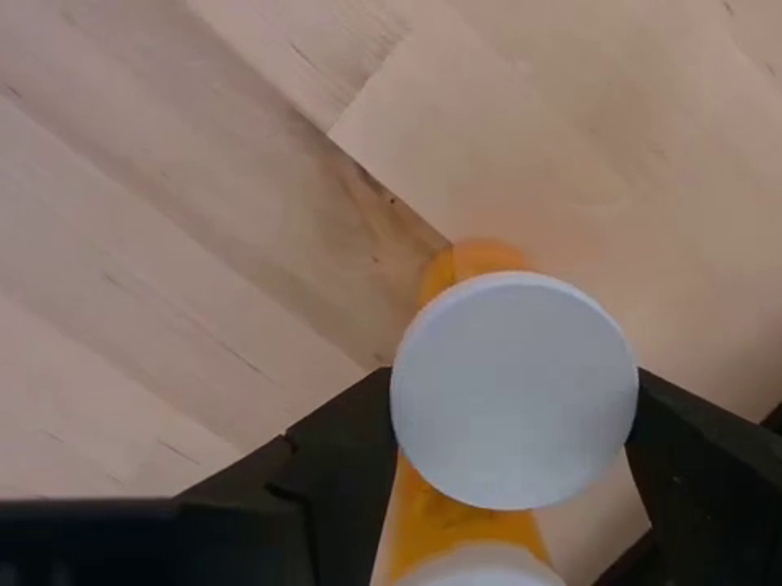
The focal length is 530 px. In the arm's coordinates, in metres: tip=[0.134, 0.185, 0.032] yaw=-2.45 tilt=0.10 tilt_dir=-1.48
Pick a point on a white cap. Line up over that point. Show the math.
White cap: pixel (509, 391)
Where the gripper would land: (516, 383)
Error right in the image ≈ -0.004 m
Error up in the image ≈ 0.009 m
Image right, in the arm's axes = (cos(yaw), sin(yaw)) = (cos(-2.45), sin(-2.45)) = (-0.770, -0.638)
Image up, in the arm's axes = (-sin(yaw), cos(yaw)) = (0.638, -0.770)
Move = error right * image right + error up * image up = -0.004 * (-0.770, -0.638) + 0.009 * (0.638, -0.770) = (0.009, -0.004) m
New position = tip + move = (0.134, 0.185) + (0.009, -0.004) = (0.143, 0.181) m
Length of the move = sqrt(0.009^2 + (-0.004)^2) = 0.010 m
Already lined up (within 0.02 m)? 0.010 < 0.02, so yes
